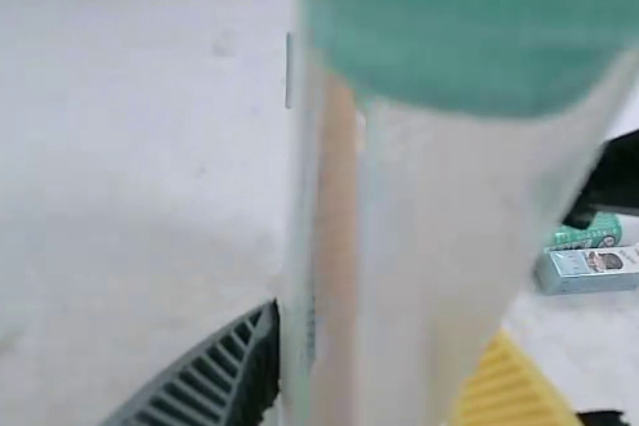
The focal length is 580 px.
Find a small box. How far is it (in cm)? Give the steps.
Location: (616, 269)
Edge pixels: (599, 249), (602, 291)
Size in the image = sqrt((602 - 599)**2 + (291 - 249)**2) = 42 px
Physical size ~ 2.0 cm
Depth = focal length * physical size / size in the image = 580 * 2.0 / 42 = 27.6 cm
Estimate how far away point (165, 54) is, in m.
0.385
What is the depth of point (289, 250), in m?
0.287
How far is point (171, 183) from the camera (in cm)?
31.0
